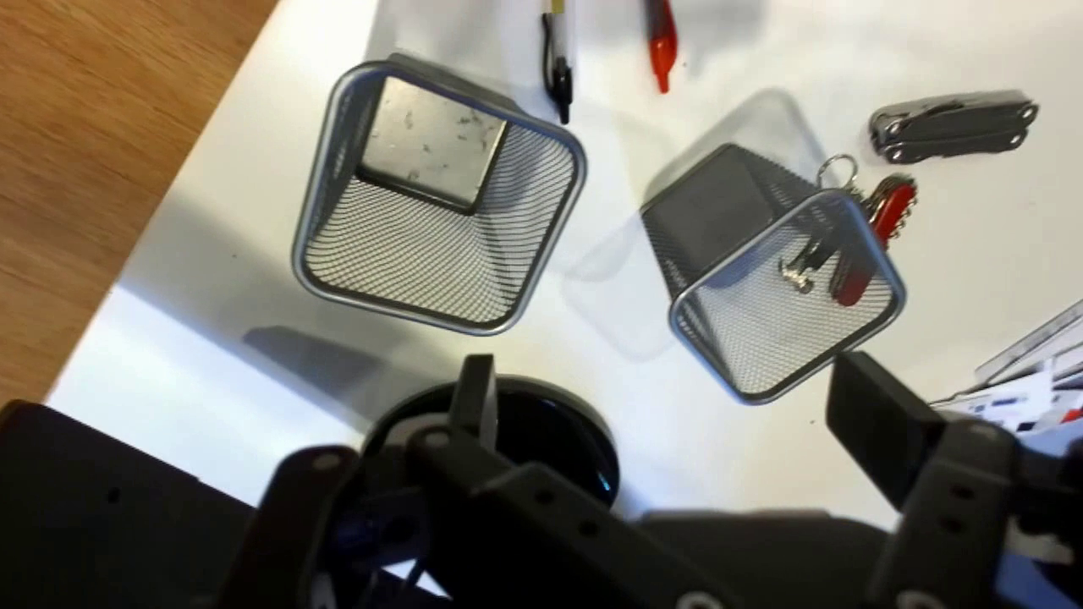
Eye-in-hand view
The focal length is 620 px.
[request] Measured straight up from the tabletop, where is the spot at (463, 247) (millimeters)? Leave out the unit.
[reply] 50
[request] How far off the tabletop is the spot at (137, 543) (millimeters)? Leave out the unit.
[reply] 153
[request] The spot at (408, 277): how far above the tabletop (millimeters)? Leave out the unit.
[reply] 88
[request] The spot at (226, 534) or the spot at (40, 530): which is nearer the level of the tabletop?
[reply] spot at (226, 534)
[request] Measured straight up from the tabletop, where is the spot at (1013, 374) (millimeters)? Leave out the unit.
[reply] 0
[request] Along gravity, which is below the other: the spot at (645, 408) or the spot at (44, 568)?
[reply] spot at (645, 408)
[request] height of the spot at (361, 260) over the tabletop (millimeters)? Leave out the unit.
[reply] 85
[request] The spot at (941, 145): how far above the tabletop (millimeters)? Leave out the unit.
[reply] 15
